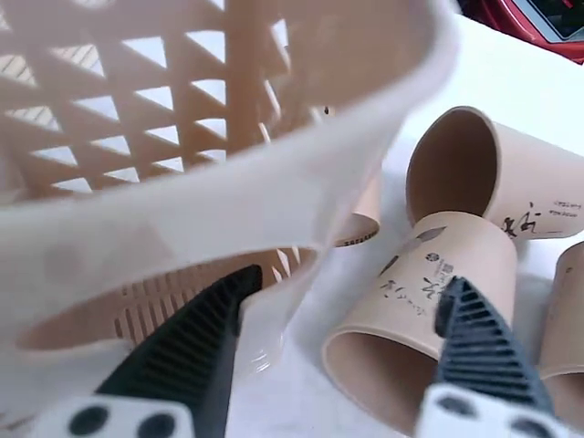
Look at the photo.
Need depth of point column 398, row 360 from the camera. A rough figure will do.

In this image, the depth of point column 398, row 360 is roughly 8 inches.

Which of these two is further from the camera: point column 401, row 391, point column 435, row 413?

Comparing point column 435, row 413 and point column 401, row 391, the more distant object is point column 401, row 391.

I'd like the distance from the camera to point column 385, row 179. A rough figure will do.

The camera sees point column 385, row 179 at a depth of 11 inches.

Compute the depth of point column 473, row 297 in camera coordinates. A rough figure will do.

From where the picture was taken, point column 473, row 297 is about 4 inches away.

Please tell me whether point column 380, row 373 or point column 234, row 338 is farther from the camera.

From the camera's viewpoint, the farther of point column 380, row 373 and point column 234, row 338 is point column 380, row 373.

